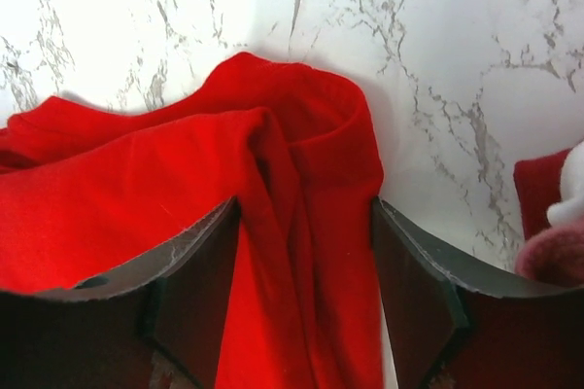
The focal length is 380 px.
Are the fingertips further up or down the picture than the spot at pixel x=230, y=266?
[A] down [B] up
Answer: B
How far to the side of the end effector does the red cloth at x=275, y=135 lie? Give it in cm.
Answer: 1.1 cm left.
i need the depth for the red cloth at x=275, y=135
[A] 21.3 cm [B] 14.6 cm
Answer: B
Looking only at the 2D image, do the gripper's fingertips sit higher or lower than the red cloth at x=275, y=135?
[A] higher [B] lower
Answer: B
